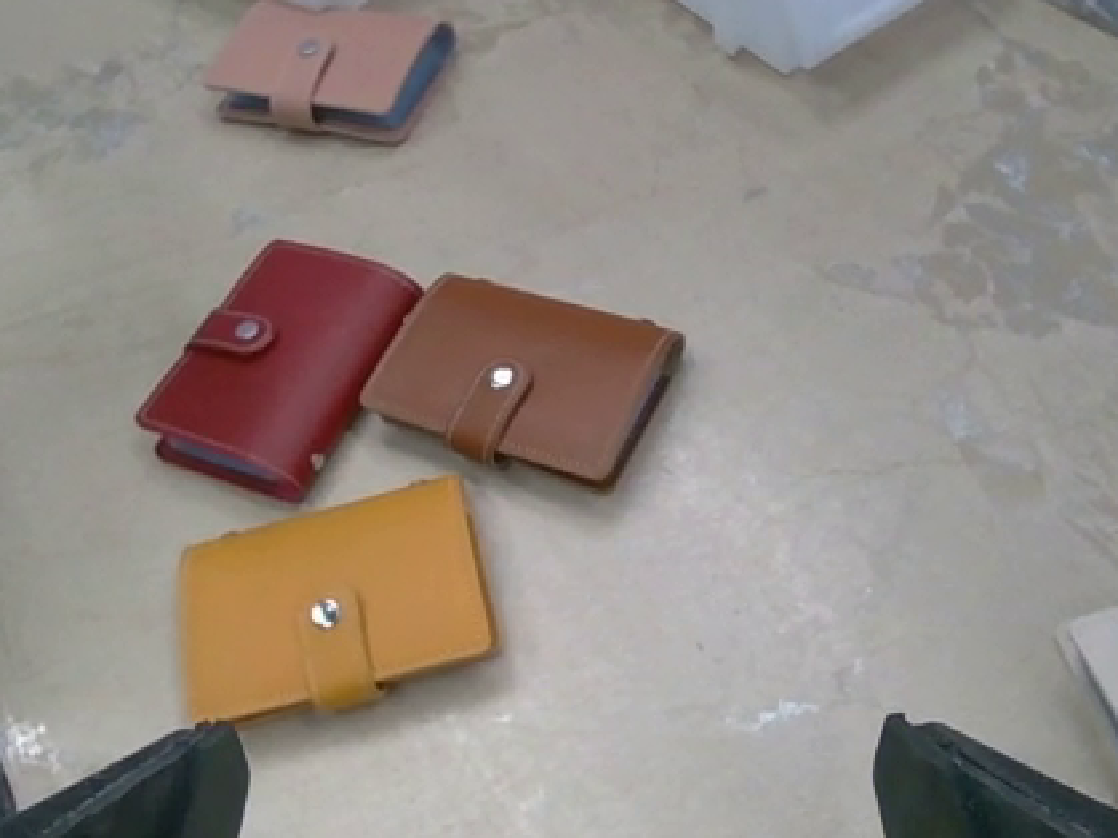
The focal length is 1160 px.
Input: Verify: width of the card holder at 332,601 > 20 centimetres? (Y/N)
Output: N
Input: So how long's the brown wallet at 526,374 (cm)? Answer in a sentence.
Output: The estimate for the length of the brown wallet at 526,374 is 10.7 centimetres.
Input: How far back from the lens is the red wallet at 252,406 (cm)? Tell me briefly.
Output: The depth of the red wallet at 252,406 is 44.9 centimetres.
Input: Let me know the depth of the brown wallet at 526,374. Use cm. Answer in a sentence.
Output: From the lens, the brown wallet at 526,374 is about 43.7 centimetres away.
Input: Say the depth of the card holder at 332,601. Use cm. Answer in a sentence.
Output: Seen from the camera, the card holder at 332,601 lies at a depth of 39.1 centimetres.
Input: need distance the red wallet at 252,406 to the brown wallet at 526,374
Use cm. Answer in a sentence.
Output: The distance of the red wallet at 252,406 from the brown wallet at 526,374 is about 10.8 centimetres.
